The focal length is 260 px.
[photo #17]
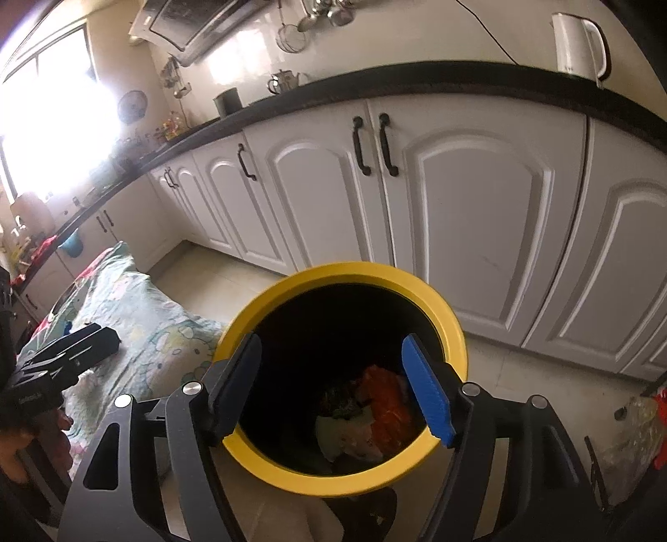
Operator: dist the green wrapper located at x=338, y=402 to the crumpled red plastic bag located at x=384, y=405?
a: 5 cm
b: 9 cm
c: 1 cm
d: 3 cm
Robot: b
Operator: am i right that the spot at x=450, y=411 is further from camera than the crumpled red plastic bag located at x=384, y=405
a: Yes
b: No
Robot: b
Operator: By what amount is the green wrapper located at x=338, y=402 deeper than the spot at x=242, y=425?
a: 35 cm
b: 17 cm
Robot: b
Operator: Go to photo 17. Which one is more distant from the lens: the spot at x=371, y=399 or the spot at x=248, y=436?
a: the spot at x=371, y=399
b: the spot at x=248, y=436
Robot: a
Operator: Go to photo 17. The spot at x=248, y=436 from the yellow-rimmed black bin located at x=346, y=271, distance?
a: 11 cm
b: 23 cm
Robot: b
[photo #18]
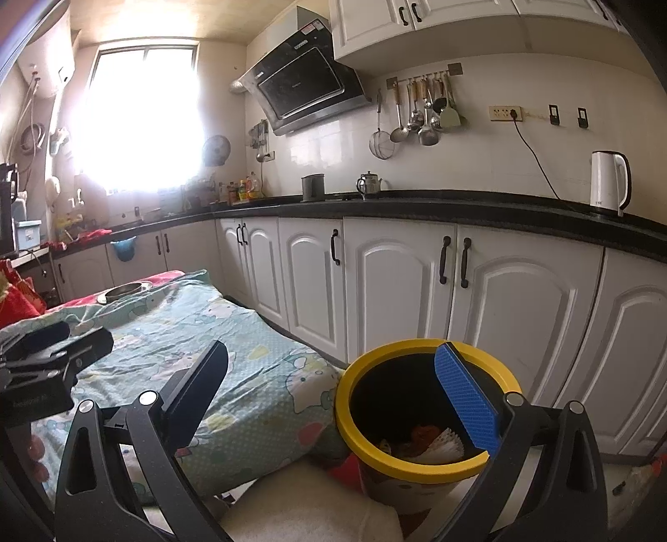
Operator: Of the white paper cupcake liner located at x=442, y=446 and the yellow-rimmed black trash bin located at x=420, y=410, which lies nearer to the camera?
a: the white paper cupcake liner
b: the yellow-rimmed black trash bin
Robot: a
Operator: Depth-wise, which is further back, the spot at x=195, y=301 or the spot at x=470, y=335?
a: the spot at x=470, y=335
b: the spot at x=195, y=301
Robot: a
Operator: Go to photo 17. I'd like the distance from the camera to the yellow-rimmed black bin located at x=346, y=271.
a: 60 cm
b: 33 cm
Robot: b
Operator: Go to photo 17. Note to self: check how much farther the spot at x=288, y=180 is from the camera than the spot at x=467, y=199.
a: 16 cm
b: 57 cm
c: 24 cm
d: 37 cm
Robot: c
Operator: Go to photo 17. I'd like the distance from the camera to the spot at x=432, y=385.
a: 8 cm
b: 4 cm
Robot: a
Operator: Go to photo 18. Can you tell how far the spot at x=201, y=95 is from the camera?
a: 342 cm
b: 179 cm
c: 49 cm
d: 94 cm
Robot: b
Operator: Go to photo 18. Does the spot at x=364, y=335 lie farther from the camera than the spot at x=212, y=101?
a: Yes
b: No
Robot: b
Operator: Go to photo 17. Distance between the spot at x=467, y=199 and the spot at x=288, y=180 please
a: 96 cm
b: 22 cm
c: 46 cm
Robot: c
